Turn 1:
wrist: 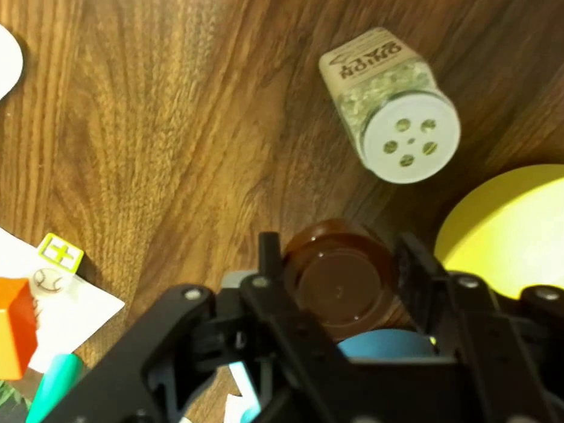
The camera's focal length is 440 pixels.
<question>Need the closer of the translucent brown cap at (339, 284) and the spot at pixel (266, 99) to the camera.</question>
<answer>translucent brown cap at (339, 284)</answer>
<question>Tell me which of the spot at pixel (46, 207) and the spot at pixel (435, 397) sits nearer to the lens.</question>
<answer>spot at pixel (435, 397)</answer>
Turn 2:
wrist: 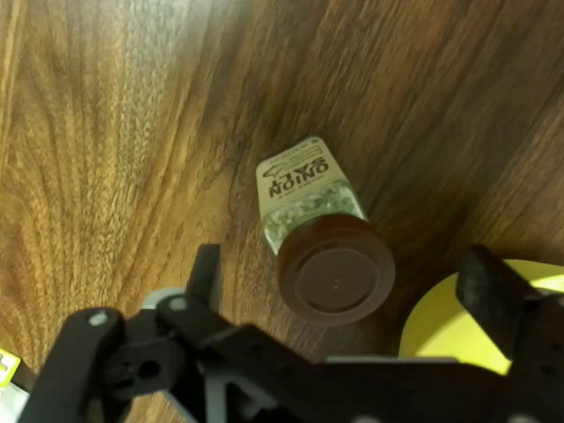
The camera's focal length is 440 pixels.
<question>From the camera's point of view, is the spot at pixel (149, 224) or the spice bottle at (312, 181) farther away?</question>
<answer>spot at pixel (149, 224)</answer>
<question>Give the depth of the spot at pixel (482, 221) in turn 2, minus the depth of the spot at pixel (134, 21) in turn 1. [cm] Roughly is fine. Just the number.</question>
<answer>4</answer>
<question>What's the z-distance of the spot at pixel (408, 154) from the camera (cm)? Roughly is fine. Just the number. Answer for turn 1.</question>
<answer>19</answer>
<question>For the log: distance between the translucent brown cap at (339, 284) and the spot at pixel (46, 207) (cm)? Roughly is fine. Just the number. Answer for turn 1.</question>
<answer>24</answer>
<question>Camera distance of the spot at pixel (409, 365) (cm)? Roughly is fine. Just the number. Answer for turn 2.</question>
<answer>10</answer>
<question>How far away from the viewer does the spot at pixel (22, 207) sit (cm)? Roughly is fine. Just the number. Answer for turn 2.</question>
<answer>25</answer>
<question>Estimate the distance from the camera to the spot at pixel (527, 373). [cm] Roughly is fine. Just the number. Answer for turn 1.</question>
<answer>9</answer>
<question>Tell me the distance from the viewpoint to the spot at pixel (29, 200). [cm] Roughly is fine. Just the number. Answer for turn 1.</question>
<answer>31</answer>
